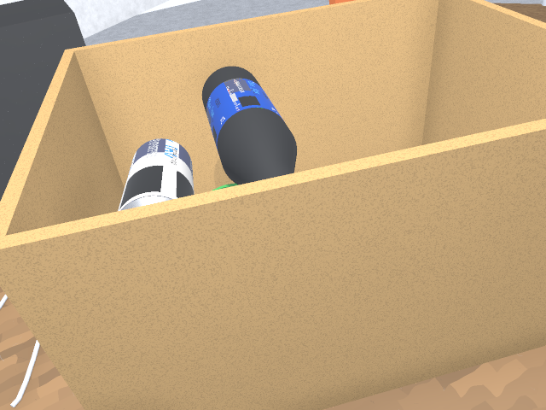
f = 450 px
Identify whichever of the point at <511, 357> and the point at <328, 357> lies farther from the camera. Between the point at <511, 357> and the point at <328, 357>, the greater distance from the camera belongs to the point at <511, 357>.
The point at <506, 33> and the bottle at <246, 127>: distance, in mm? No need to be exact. The point at <506, 33> and the bottle at <246, 127> sit about 254 millimetres from each other.
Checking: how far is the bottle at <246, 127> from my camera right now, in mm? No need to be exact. The bottle at <246, 127> lies at roughly 328 millimetres from the camera.
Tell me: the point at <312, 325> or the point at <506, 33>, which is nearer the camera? In this photo, of the point at <312, 325> and the point at <506, 33>, the one closer to the camera is the point at <312, 325>.
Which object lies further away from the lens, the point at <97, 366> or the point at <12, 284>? Of the point at <97, 366> and the point at <12, 284>, the more remote from the camera is the point at <97, 366>.
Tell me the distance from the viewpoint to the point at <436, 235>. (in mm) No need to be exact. Relative to the camera, the point at <436, 235> sits at a depth of 268 millimetres.
